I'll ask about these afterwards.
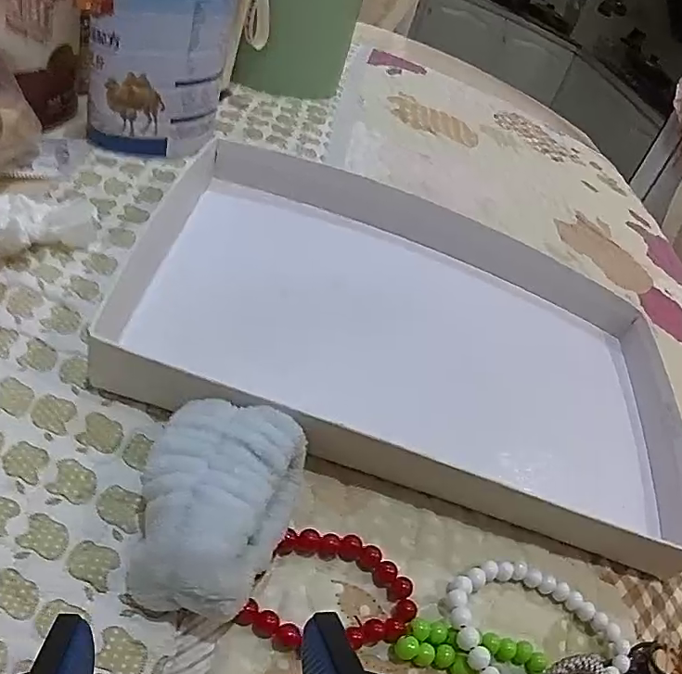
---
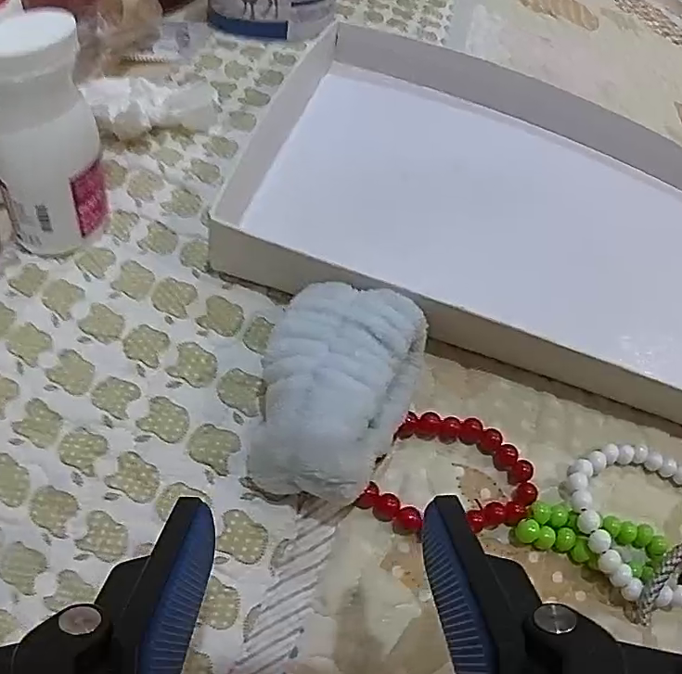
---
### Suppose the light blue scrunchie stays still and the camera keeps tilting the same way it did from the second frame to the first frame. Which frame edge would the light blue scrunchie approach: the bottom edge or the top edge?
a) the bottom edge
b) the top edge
a)

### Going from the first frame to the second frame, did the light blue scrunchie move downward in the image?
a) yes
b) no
b)

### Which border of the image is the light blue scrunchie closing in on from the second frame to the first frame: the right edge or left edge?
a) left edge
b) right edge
a)

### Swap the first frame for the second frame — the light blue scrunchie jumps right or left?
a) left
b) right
b)

